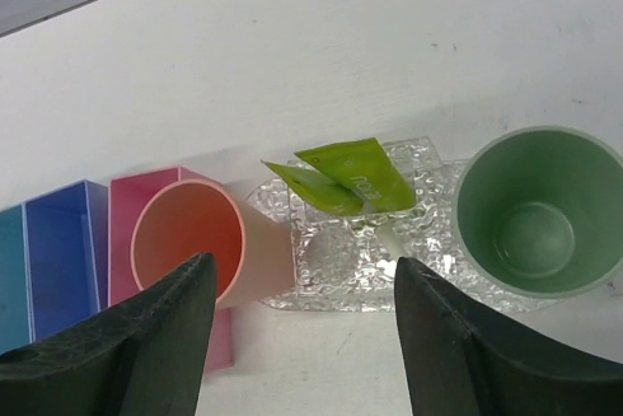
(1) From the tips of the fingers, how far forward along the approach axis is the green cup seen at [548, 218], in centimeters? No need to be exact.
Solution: 14 centimeters forward.
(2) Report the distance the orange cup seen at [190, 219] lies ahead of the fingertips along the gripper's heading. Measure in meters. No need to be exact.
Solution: The orange cup seen at [190, 219] is 0.15 meters ahead.
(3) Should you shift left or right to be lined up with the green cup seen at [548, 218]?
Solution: right
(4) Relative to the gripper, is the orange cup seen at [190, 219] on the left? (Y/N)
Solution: Y
